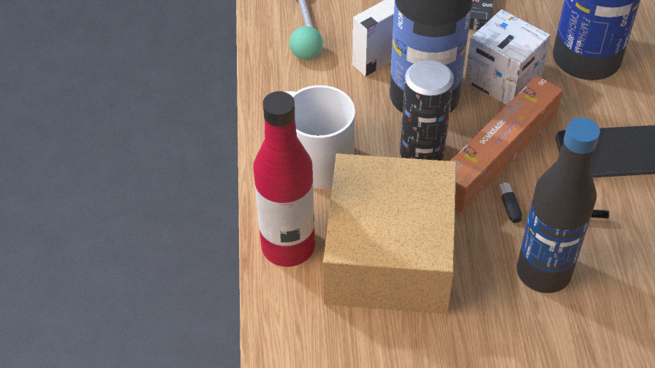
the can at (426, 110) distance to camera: 1.14 m.
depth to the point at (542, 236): 1.04 m.
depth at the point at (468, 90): 1.30 m.
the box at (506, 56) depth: 1.23 m.
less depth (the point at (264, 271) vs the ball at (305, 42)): The point at (264, 271).
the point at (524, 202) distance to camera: 1.19 m.
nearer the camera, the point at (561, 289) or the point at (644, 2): The point at (561, 289).
